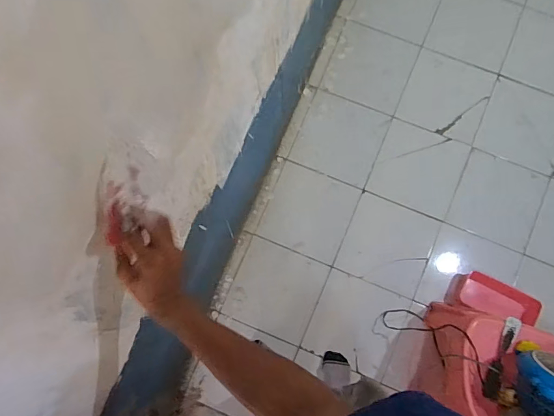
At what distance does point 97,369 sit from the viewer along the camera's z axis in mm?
655

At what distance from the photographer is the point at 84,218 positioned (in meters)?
0.471

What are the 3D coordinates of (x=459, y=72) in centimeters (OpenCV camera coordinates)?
(69.6, -50.6, 160.1)

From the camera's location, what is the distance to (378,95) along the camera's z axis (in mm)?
1656

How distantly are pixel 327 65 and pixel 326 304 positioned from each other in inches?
36.36

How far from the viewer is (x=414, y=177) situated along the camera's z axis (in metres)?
1.556

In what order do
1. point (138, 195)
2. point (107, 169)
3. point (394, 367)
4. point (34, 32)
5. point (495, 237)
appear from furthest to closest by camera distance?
point (495, 237) > point (394, 367) > point (138, 195) > point (107, 169) > point (34, 32)

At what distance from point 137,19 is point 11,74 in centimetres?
16.2

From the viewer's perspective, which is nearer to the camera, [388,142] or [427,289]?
[427,289]

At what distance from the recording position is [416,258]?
1.445 metres

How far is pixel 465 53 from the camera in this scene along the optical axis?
1686mm

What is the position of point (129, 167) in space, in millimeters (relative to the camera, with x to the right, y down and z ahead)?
(-187, -50, 526)

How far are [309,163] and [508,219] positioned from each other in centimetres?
75.7

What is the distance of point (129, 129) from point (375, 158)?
4.070 ft

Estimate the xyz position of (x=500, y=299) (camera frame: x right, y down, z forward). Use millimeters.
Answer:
(767, 316, 1365)

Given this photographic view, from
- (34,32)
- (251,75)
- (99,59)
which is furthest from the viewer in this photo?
(251,75)

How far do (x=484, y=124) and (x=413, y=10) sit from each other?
1.918ft

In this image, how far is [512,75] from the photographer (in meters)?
1.595

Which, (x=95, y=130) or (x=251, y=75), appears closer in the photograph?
(x=95, y=130)

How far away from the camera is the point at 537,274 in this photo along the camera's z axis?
144.0cm

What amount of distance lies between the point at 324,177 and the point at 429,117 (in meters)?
0.498

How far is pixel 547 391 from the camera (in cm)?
94.0

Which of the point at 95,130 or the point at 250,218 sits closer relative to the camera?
the point at 95,130
